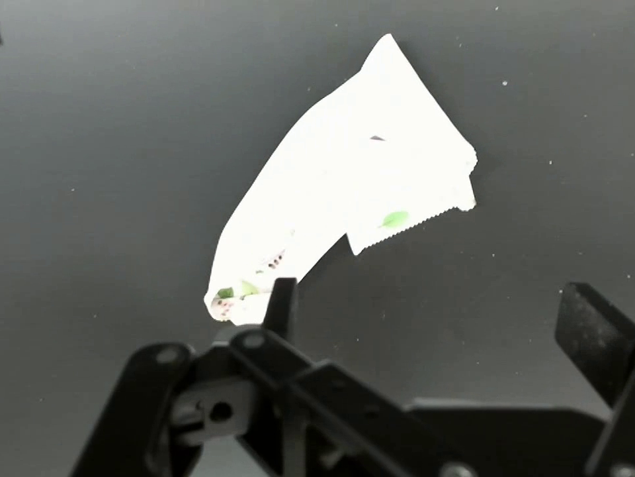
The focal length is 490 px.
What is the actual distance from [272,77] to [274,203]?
0.084m

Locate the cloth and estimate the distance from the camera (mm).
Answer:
(338,165), 328 mm

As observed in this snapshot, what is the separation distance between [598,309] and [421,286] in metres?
0.223

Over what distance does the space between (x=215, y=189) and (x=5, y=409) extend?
0.992 ft

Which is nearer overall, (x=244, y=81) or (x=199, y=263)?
(x=244, y=81)

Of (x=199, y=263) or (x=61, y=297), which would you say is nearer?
(x=199, y=263)

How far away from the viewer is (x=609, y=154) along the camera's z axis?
30.3 cm

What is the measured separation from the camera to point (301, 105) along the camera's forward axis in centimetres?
31.8

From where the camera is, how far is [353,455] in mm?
79

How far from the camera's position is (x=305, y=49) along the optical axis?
30.5 cm

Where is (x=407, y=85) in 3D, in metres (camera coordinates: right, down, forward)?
(0.056, -0.095, 0.300)

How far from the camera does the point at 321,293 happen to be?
1.210 feet

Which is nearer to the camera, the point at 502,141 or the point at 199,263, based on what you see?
the point at 502,141

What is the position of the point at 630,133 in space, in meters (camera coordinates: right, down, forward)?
(0.197, -0.066, 0.296)

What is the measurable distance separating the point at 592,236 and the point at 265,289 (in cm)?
23.5

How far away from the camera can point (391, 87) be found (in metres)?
0.303

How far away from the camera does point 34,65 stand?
33.3cm

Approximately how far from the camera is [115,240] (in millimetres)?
373
